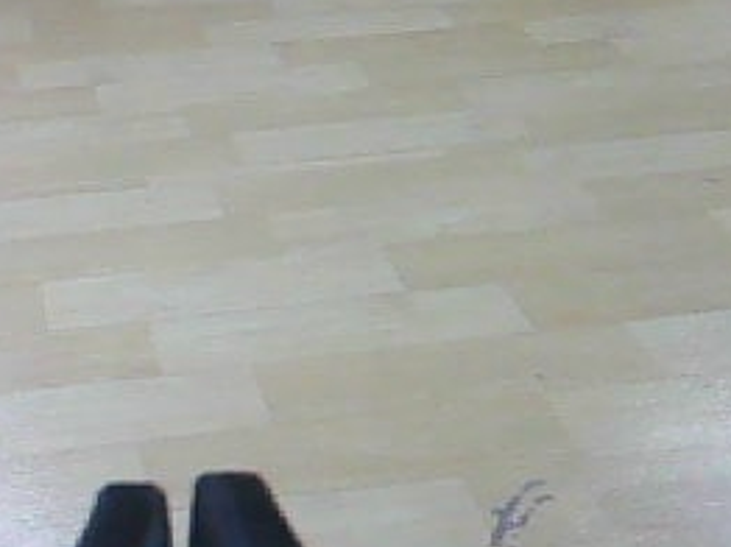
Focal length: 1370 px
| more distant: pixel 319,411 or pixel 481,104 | Pixel 481,104. |
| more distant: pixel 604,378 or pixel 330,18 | Pixel 330,18. |
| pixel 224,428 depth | 1.6 m. |
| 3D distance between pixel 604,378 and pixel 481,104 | 0.8 m. |
